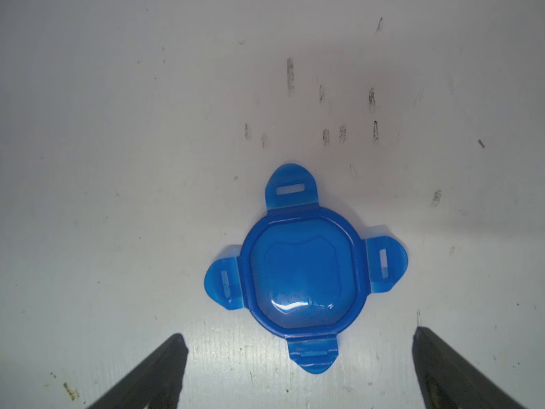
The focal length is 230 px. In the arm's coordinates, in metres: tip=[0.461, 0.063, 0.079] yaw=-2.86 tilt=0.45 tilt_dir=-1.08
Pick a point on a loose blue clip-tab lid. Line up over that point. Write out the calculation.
Loose blue clip-tab lid: pixel (301, 273)
Where the gripper would land: (295, 297)
Offset right in the image ~ 0.004 m
Offset up in the image ~ 0.014 m
Image right, in the arm's axes = (cos(yaw), sin(yaw)) = (cos(-2.86), sin(-2.86)) = (-0.961, -0.278)
Image up, in the arm's axes = (-sin(yaw), cos(yaw)) = (0.278, -0.961)
Move = offset right * image right + offset up * image up = 0.004 * (-0.961, -0.278) + 0.014 * (0.278, -0.961) = (0.000, -0.015) m
Target = tip + move = (0.461, 0.063) + (0.000, -0.015) = (0.461, 0.048) m
Length of the move = sqrt(0.000**2 + (-0.015)**2) = 0.015 m
Lined up to begin with (within 0.02 m)? 0.015 < 0.02, so yes
